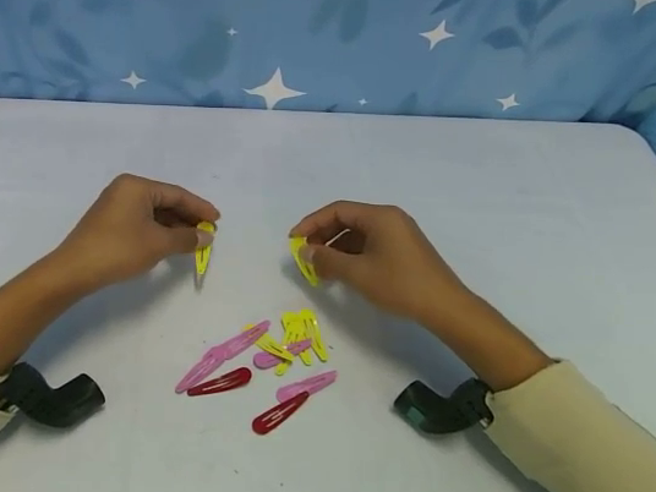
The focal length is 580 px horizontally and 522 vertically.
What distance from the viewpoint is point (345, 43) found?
1.793 ft

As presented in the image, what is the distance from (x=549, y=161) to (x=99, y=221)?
0.466 metres

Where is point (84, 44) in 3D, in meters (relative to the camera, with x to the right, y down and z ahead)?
(-0.226, -0.209, 0.505)

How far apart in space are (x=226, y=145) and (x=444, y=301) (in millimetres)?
302

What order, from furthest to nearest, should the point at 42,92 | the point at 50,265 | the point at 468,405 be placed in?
1. the point at 42,92
2. the point at 468,405
3. the point at 50,265

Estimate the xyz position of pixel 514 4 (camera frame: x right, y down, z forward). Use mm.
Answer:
(163, -241, 545)

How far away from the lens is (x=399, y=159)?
60.2 cm

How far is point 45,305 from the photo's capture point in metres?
0.330

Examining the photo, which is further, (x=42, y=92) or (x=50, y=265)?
(x=42, y=92)

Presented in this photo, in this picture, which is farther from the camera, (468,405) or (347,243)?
(347,243)

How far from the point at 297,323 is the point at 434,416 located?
119 millimetres

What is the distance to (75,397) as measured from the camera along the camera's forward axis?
0.348 metres

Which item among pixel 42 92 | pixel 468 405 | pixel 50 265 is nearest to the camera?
pixel 50 265

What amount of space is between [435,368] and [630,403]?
13.9 cm

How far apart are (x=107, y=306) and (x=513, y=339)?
28.9 centimetres

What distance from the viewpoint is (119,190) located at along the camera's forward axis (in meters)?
0.373

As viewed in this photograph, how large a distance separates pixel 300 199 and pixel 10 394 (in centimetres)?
31.1

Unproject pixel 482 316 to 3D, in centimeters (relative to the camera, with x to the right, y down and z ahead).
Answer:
(9.5, 4.9, 38.3)

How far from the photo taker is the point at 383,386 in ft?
1.413

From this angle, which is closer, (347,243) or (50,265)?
(50,265)

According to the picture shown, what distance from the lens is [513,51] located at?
598 millimetres

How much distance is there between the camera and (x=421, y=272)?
0.389 metres

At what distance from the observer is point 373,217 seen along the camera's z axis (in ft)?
1.340
